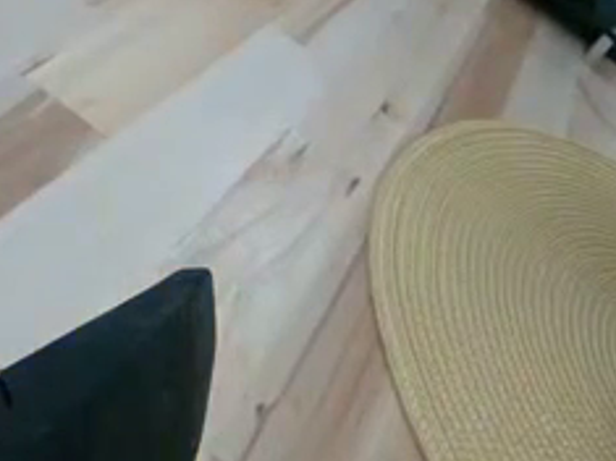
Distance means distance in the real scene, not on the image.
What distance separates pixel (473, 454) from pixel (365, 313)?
approximately 63 mm
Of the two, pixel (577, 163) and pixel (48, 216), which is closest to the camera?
pixel (48, 216)
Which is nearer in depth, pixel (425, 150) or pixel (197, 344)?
pixel (197, 344)
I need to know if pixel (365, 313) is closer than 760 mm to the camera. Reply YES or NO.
YES
